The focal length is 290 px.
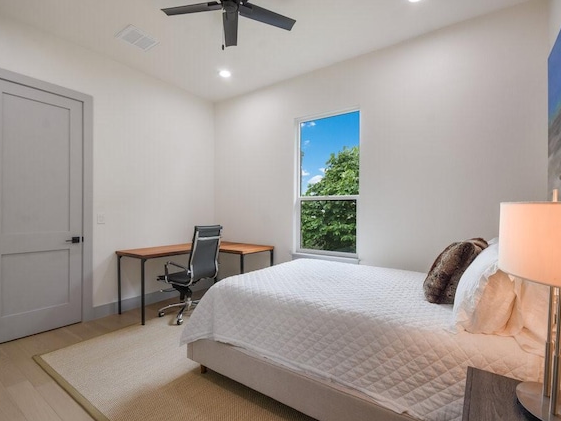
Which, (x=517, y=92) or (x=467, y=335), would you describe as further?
(x=517, y=92)

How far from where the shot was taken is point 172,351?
2.49 metres

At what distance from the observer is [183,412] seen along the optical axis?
175 centimetres

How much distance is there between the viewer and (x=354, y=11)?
99.4 inches

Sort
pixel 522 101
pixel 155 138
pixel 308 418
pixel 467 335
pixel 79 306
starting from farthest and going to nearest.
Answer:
1. pixel 155 138
2. pixel 79 306
3. pixel 522 101
4. pixel 308 418
5. pixel 467 335

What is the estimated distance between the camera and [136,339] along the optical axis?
2.70 meters

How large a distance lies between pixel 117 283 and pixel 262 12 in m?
3.18

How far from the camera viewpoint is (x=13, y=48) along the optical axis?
102 inches

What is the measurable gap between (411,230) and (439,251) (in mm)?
312

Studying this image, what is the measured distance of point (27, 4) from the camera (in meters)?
2.39

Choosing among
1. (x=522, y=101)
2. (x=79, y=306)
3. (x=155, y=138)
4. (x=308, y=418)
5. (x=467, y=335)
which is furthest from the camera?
(x=155, y=138)

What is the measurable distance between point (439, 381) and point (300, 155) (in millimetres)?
3006

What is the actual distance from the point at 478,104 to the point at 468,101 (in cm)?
9

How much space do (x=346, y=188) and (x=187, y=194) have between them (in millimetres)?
2275

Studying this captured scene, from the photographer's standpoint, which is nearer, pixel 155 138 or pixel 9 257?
pixel 9 257

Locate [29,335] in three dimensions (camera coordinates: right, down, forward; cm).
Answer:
(-241, 120, 271)

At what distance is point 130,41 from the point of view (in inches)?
116

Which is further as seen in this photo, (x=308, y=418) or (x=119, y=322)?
(x=119, y=322)

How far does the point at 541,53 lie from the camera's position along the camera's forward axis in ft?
7.78

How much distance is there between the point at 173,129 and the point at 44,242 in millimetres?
2063

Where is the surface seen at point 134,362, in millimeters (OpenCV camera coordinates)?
(-1178, 1225, 2302)

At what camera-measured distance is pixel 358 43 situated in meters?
3.01

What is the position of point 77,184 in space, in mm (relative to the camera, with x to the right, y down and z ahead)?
(-2162, -276, 3029)
